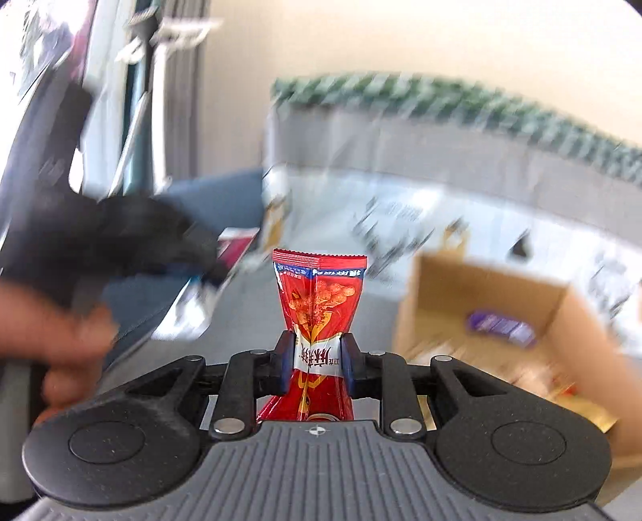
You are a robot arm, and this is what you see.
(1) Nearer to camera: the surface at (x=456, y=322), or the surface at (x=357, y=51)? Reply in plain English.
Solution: Comparing how far the surface at (x=456, y=322) and the surface at (x=357, y=51) are from the camera, the nearer is the surface at (x=456, y=322).
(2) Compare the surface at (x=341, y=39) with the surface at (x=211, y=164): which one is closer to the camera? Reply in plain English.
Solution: The nearer to the camera, of the surface at (x=341, y=39) and the surface at (x=211, y=164), is the surface at (x=341, y=39).
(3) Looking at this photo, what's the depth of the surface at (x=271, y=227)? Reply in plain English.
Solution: From where the picture was taken, the surface at (x=271, y=227) is about 654 mm away.
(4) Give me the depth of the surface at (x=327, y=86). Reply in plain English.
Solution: The surface at (x=327, y=86) has a depth from the camera of 638 mm.
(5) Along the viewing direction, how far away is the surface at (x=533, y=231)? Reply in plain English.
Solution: The estimated depth of the surface at (x=533, y=231) from the camera is 558 mm.
